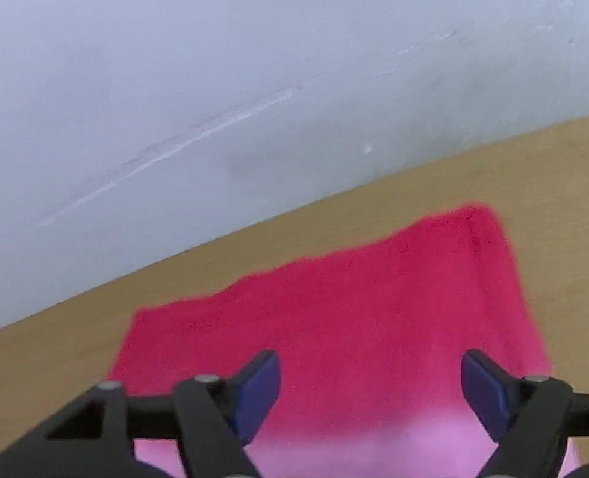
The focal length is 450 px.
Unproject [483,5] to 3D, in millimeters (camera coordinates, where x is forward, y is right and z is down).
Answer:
(473, 222, -305)

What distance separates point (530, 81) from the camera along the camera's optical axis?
1.652 feet

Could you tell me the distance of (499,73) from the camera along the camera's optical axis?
0.51 metres

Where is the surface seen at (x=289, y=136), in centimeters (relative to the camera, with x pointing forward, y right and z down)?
(58.9, -0.9, -13.7)

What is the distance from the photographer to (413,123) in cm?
55.8

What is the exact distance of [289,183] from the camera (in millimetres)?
619

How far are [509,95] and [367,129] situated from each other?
0.20 metres

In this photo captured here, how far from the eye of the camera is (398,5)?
1.615 ft

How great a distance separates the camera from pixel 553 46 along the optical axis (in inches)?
18.77

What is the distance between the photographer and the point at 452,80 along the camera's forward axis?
0.52 metres

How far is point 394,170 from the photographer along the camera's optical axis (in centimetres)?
59.1

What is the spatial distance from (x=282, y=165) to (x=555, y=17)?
42.2 cm

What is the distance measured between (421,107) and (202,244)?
0.36 m

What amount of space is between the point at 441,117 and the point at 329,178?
0.17m

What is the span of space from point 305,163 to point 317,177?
0.03 metres

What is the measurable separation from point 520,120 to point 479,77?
8.2 centimetres

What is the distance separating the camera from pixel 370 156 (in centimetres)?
58.6

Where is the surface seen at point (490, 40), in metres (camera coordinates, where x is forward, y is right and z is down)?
(0.492, 0.236, -0.262)
